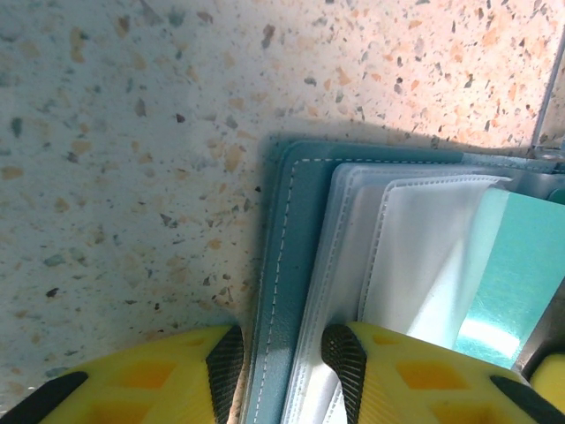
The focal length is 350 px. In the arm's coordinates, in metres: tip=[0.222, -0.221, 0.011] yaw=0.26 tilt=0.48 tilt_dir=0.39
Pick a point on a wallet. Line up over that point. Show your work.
Wallet: at (300, 203)
Spot straight below the gripper: (287, 337)
Offset right in the image ≈ 0.004 m
Offset up in the image ≈ 0.039 m
Image right, in the arm's axes = (cos(yaw), sin(yaw)) = (cos(0.26), sin(0.26)) = (0.966, 0.257)
Image up, in the arm's axes = (-sin(yaw), cos(yaw)) = (-0.257, 0.966)
Move = offset right · image right + offset up · image up = 0.004 · (0.966, 0.257) + 0.039 · (-0.257, 0.966) = (-0.006, 0.039) m
Target = tip + move = (0.222, -0.221) + (-0.006, 0.039) = (0.216, -0.182) m
Distance to move = √((-0.006)² + 0.039²) = 0.039 m
Lined up before the move (within 0.02 m)? 0.039 ≥ 0.02, so no
